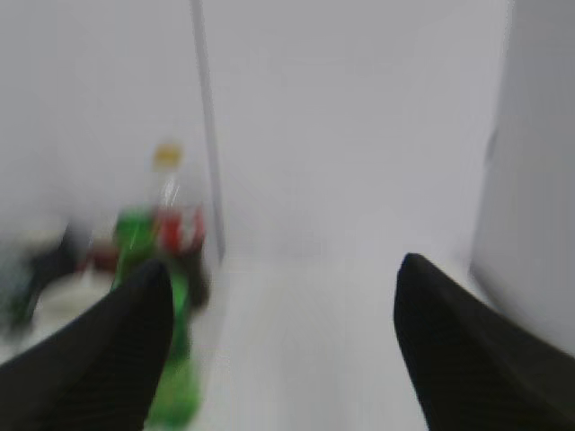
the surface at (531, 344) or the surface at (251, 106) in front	surface at (531, 344)
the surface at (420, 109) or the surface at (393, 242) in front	surface at (420, 109)
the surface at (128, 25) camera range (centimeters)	55.5
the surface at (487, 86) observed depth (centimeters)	56.5
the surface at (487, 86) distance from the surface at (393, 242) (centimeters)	25.7
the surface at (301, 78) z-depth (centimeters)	57.5
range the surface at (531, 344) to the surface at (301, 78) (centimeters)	53.2
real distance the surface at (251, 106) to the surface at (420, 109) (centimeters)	22.6
